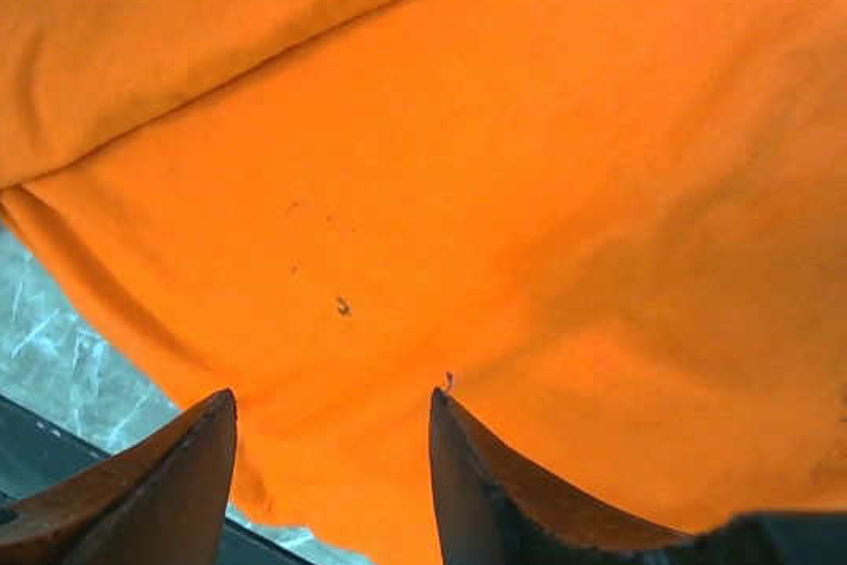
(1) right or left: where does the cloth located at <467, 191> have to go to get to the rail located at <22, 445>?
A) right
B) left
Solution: B
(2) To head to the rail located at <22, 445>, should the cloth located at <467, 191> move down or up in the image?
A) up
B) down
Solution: B
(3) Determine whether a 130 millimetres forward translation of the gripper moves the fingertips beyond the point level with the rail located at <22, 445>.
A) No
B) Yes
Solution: B
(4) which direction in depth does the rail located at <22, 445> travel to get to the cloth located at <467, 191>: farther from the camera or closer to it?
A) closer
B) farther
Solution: A
